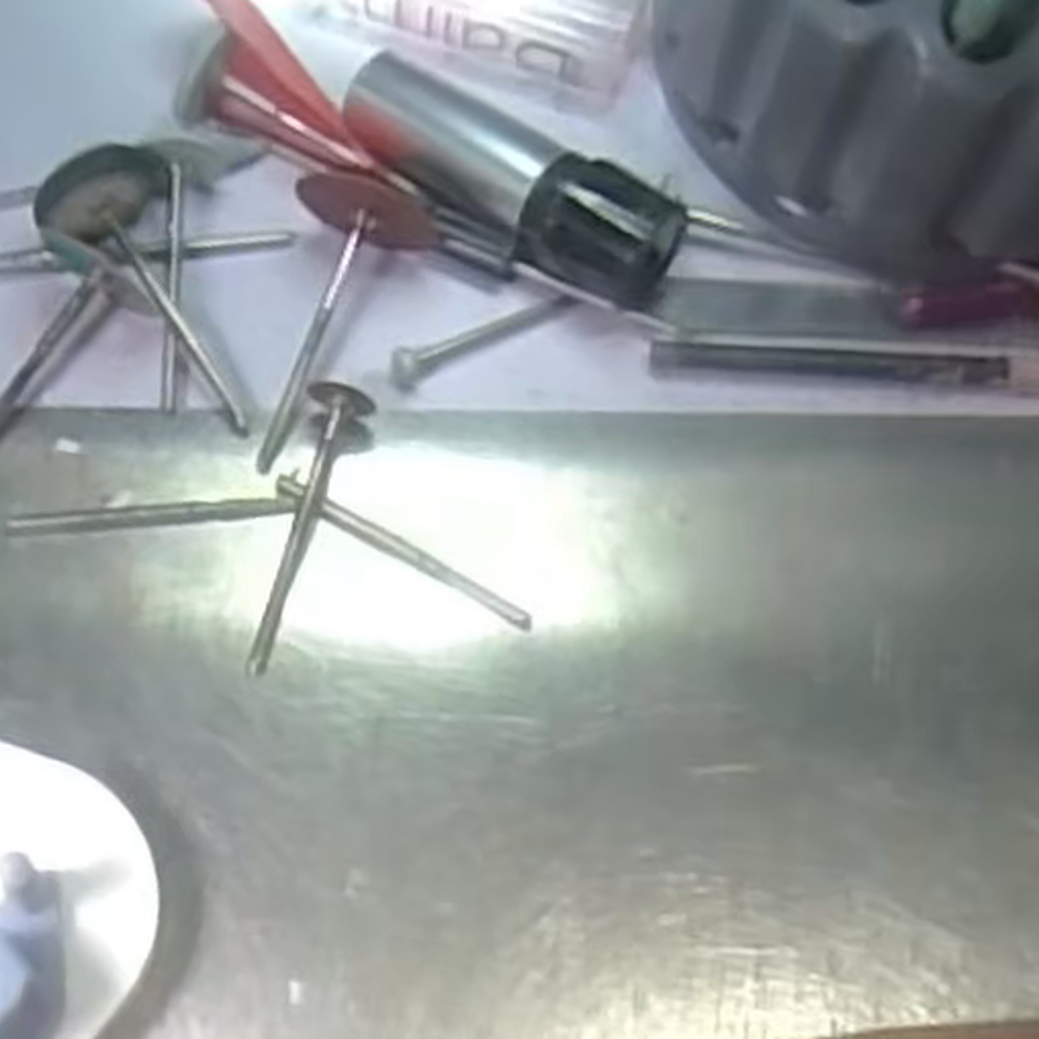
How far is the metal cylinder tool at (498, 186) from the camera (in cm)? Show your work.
Edges: (341, 103), (669, 264)
Real size parallel to the image plane ≈ 6.0 cm
Apparent size = √((669 - 341)² + (264 - 103)²) = 365 px
Focal length ≈ 1460 px
Depth = focal length × real size / apparent size = 1460 × 6.0 / 365 = 24.0 cm
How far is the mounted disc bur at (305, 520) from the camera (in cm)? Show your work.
Edges: (331, 380), (264, 672)
Real size parallel to the image plane ≈ 4.5 cm
Apparent size = √((331 - 264)² + (672 - 380)²) = 300 px
Depth = focal length × real size / apparent size = 1460 × 4.5 / 300 = 21.9 cm
